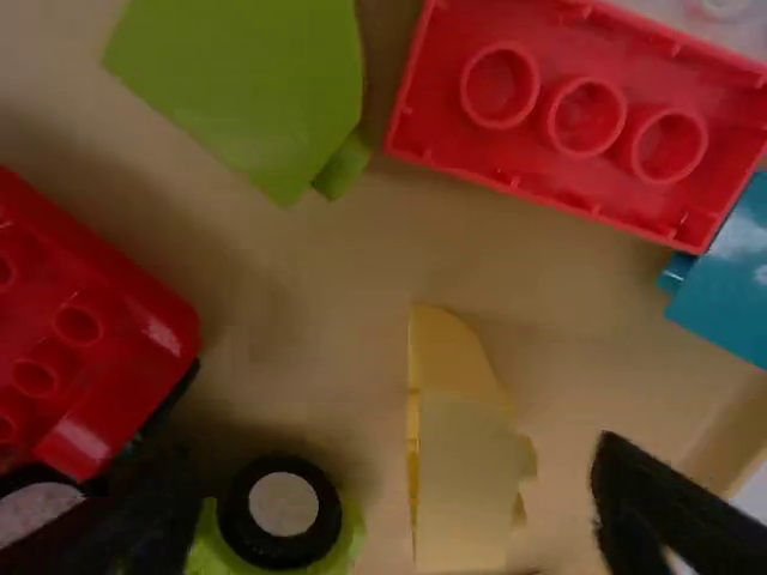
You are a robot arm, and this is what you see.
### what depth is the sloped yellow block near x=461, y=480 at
4 inches, roughly.

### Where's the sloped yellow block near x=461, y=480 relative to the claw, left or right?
The answer is right.

